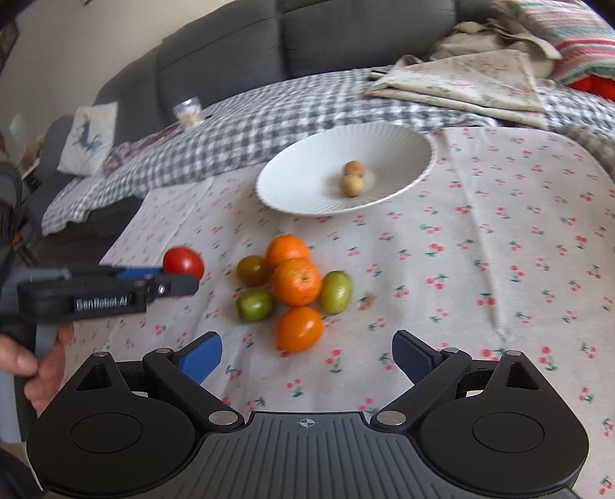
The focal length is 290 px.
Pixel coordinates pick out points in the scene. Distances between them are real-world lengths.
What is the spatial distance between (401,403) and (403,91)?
476 mm

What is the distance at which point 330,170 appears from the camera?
0.375m

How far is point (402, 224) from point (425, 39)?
725mm

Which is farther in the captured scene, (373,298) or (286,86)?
(286,86)

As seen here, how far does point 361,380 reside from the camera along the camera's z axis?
0.593 ft

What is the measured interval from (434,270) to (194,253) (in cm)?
20.5

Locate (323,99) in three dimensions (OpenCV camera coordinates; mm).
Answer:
(28, -313, 475)

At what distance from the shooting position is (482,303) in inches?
7.37

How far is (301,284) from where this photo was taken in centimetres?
20.7

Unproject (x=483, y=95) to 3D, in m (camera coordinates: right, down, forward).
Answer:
(0.290, -0.283, 0.348)

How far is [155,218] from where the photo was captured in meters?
0.478

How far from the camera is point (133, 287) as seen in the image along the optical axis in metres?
0.153

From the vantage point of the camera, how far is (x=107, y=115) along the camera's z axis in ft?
3.181

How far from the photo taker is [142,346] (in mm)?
267

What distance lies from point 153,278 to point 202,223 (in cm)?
23.1

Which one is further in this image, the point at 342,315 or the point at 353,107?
the point at 353,107

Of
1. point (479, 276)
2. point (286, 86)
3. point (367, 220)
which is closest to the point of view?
point (479, 276)

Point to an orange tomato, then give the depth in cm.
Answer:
(299, 329), 20.2 cm
